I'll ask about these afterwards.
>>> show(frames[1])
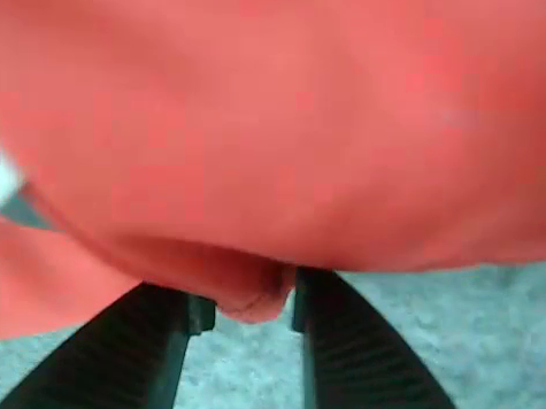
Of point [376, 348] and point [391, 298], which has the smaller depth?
point [376, 348]
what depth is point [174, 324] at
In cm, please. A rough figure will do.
11
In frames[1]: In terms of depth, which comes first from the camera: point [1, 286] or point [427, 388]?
point [427, 388]
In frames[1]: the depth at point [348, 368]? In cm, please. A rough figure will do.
9
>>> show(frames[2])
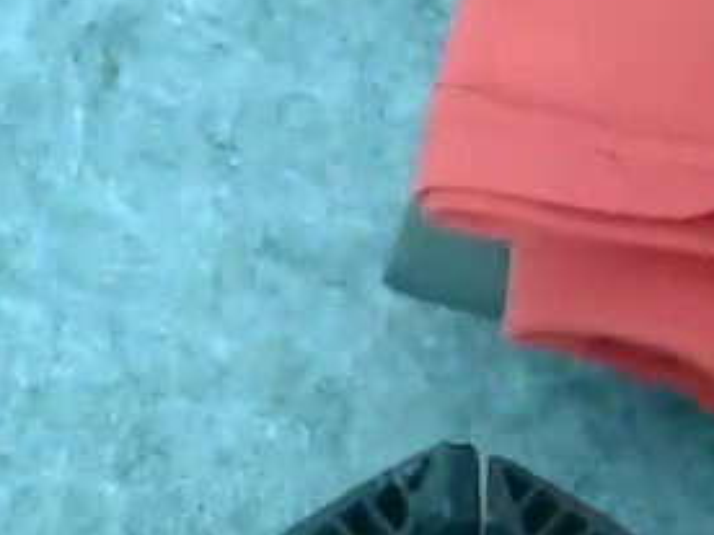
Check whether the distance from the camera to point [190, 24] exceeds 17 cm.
Yes.
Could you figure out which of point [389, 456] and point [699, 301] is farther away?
point [389, 456]
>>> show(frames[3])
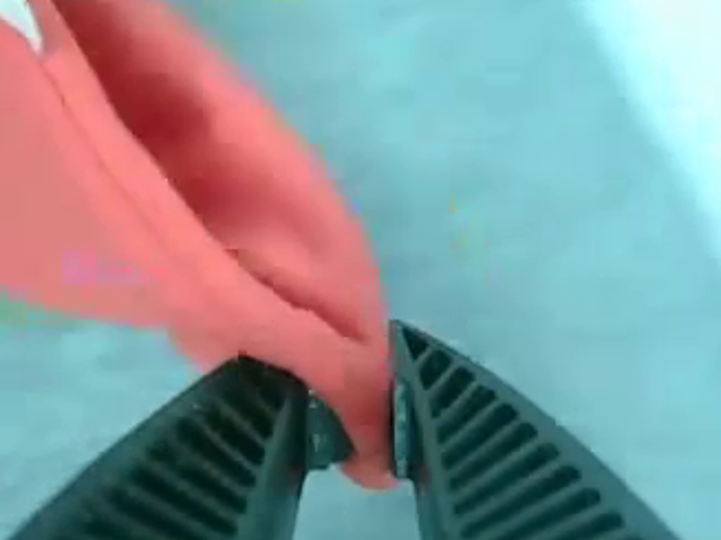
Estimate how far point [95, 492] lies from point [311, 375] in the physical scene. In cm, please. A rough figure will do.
3
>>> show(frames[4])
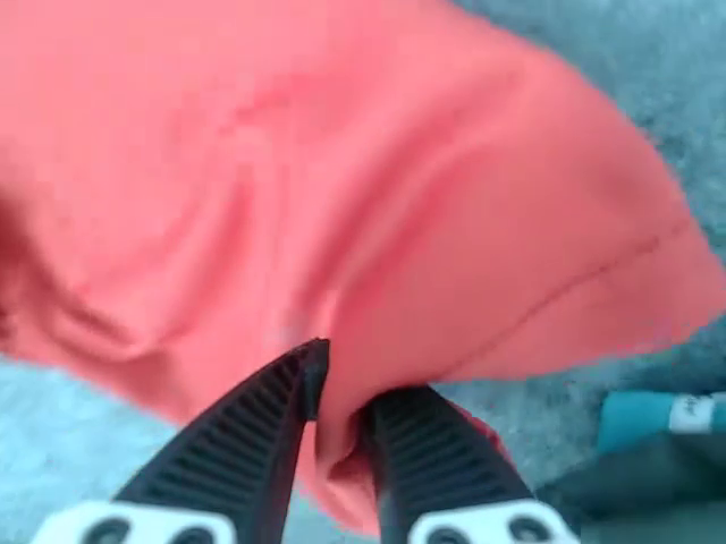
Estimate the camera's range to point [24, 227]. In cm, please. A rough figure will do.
15
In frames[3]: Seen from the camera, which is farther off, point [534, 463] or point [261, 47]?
point [261, 47]
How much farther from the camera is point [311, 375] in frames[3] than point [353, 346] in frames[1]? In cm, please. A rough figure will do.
3
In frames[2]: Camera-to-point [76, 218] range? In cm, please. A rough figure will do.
25
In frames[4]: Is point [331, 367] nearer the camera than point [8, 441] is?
Yes.
